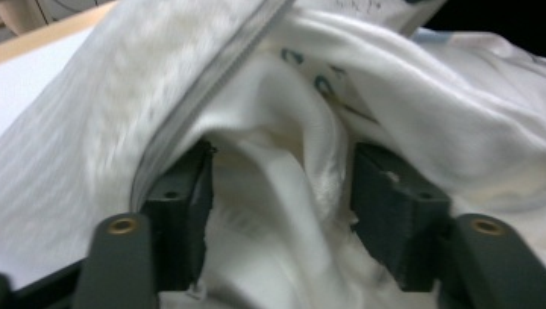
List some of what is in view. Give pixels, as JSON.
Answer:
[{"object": "garment", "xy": [276, 214]}]

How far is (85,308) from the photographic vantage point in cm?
4.9

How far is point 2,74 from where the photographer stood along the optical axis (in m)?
0.310

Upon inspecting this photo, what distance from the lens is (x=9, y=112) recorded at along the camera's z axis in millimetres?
273

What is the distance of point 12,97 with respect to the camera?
0.941ft

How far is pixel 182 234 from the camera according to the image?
0.235 feet

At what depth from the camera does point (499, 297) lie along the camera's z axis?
0.052 m

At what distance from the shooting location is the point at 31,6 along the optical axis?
1.208 m
